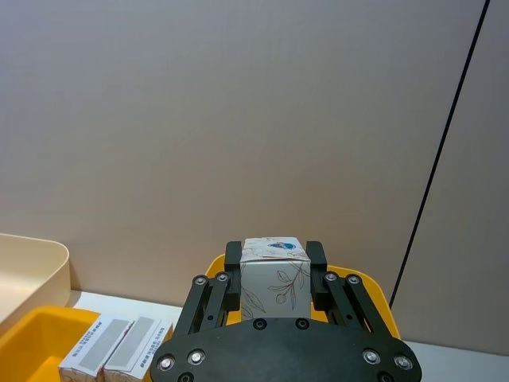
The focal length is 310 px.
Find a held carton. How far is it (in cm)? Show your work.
Position in the image: (274, 280)
Edges: (241, 279), (309, 276)
Size in pixels = √((309 - 241)² + (279 - 276)²) = 68 px
True size ≈ 3.4 cm
Distance = focal length · true size / size in pixels = 310 · 3.4 / 68 = 15.5 cm
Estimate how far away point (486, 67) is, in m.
0.301
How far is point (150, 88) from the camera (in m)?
0.350
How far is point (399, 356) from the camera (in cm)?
10.2
